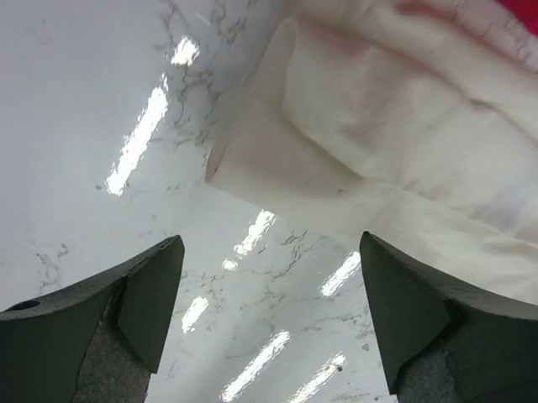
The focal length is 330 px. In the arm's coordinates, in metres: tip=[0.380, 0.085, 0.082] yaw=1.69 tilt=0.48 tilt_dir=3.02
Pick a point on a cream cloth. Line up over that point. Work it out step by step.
Cream cloth: pixel (329, 163)
Spot straight below the gripper: (258, 190)
Gap right in the picture ≈ 0.044 m
Gap up in the picture ≈ 0.017 m
Picture right, in the arm's axes = (cos(yaw), sin(yaw)) = (cos(1.69), sin(1.69)) = (-0.119, 0.993)
Picture up, in the arm's axes = (-sin(yaw), cos(yaw)) = (-0.993, -0.119)
Move = gap right * picture right + gap up * picture up = 0.044 * (-0.119, 0.993) + 0.017 * (-0.993, -0.119) = (-0.022, 0.042) m
Goal = tip + move = (0.380, 0.085) + (-0.022, 0.042) = (0.358, 0.127) m
Distance to move = sqrt((-0.022)^2 + 0.042^2) = 0.047 m
Lined up to begin with (within 0.02 m)? 0.047 >= 0.02, so no
